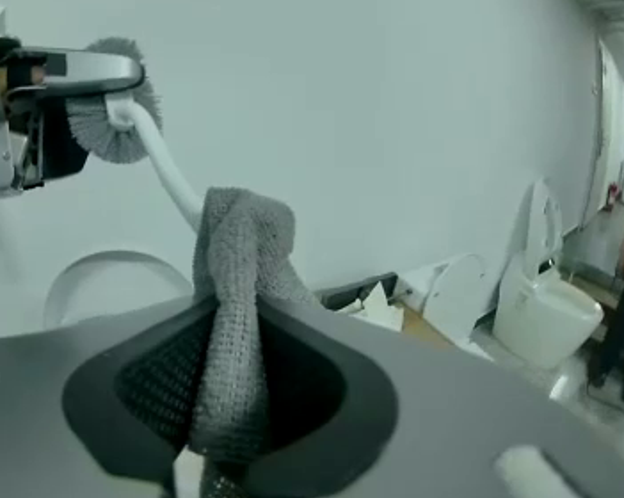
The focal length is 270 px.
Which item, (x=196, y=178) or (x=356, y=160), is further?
(x=356, y=160)

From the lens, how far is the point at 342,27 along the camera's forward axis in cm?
60.5

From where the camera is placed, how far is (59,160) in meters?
0.167

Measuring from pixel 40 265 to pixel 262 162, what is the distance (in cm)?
67.3

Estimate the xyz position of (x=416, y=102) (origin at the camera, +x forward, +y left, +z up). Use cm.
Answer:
(82.2, -37.8, 46.5)

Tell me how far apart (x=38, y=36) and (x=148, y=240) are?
1.959ft

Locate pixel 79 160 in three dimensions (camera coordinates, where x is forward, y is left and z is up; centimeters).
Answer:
(17.9, 21.2, 6.8)

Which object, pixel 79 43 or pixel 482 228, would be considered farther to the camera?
pixel 482 228

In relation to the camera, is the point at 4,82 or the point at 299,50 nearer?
the point at 4,82

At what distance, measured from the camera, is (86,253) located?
0.385 m

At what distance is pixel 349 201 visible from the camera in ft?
2.706

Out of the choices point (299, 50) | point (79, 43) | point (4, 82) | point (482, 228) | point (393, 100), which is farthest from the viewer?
point (482, 228)

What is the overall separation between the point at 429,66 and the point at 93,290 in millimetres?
1168

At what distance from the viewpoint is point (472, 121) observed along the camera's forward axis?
3.262ft

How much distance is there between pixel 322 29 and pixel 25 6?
803 mm

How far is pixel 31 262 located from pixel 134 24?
0.690 m

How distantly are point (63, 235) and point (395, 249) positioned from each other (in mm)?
1029

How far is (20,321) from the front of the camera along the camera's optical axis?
53.4cm

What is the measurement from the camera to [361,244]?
0.906 metres

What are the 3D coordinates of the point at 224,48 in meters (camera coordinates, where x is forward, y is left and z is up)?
(0.496, 0.193, 0.469)

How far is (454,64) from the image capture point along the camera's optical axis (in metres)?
0.851

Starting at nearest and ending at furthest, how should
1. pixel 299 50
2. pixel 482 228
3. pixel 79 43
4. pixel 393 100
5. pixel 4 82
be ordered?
pixel 4 82 → pixel 79 43 → pixel 299 50 → pixel 393 100 → pixel 482 228

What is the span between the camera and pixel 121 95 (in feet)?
0.514
